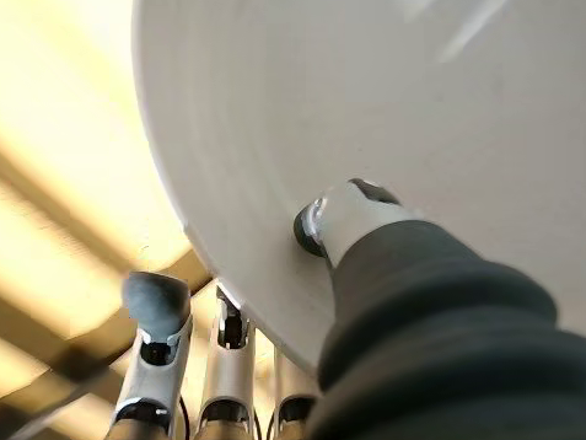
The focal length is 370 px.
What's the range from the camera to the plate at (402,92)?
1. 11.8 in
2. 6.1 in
2
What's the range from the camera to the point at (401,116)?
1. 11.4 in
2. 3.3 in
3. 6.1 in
3
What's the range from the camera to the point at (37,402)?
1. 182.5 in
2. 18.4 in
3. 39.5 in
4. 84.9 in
2
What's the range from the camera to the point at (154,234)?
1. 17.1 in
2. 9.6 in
1
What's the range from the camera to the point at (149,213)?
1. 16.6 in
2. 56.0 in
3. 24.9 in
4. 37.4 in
1
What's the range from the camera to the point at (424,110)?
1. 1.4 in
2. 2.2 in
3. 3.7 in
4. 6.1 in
4
